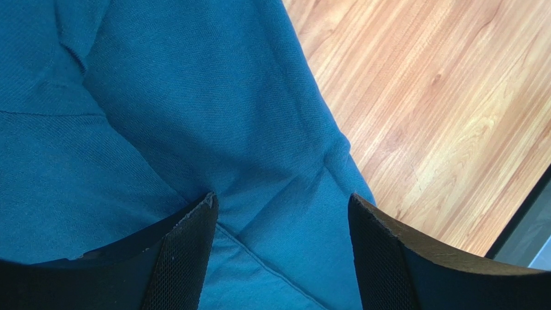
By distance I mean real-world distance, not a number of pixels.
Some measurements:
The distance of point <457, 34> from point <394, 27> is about 59 mm.
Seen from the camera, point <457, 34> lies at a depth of 194 mm.
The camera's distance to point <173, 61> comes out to 122 mm.
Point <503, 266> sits 64 mm from the camera.
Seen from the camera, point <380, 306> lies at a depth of 95 mm.
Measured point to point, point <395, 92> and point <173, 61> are 132 mm apart.
